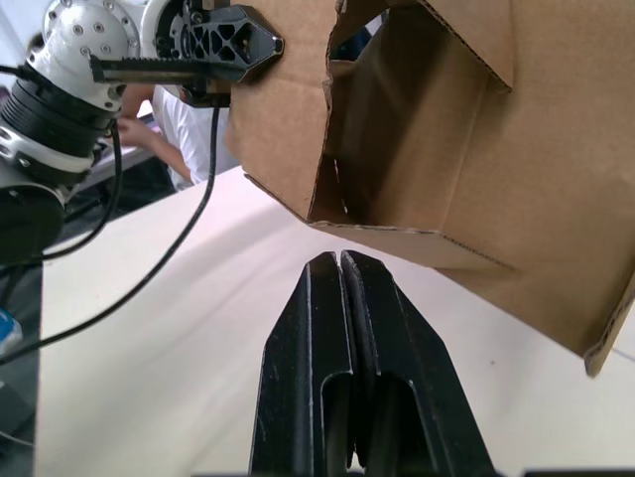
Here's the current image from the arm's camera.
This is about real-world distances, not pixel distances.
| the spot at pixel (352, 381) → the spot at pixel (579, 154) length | 10 centimeters. |
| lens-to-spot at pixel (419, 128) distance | 16 centimeters. |
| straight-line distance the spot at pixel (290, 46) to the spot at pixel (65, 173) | 20 centimeters. |
